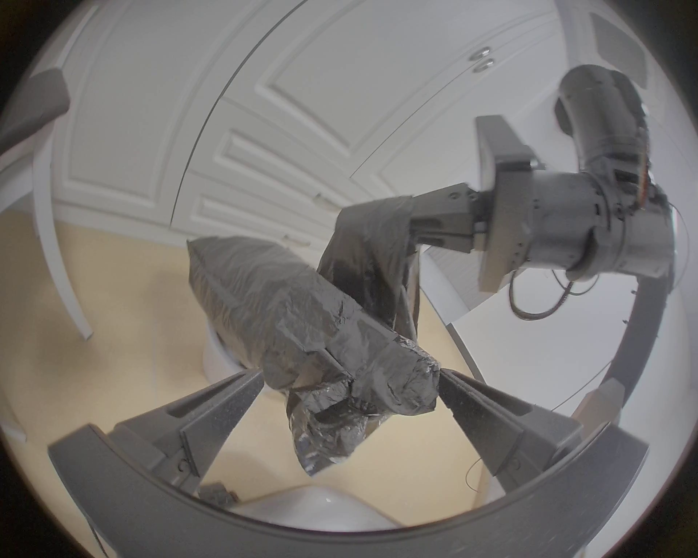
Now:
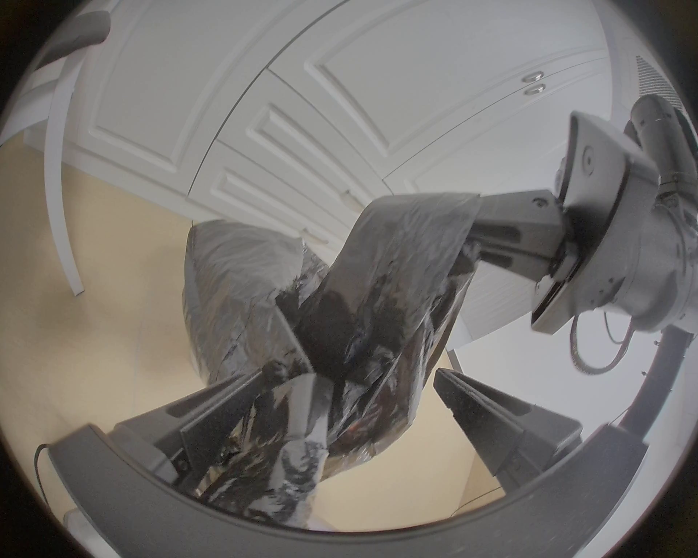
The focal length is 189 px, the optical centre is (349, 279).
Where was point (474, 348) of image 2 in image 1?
[471, 318]
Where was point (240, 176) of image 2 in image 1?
[216, 199]
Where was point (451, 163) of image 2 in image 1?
[413, 150]
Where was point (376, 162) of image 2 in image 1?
[341, 163]
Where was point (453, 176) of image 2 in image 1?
[417, 162]
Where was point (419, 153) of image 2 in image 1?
[379, 146]
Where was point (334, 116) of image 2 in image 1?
[293, 128]
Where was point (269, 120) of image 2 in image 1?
[234, 143]
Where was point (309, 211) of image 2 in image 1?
[286, 219]
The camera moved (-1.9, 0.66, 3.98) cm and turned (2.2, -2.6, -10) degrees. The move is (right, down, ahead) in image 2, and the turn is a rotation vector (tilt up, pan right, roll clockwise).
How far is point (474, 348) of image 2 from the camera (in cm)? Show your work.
In image 1: (471, 318)
Lens distortion: too large to triangulate
Depth by eye ≈ 176.3 cm
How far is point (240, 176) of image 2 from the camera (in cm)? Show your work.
In image 1: (216, 199)
Lens distortion: too large to triangulate
Depth by eye ≈ 39.3 cm
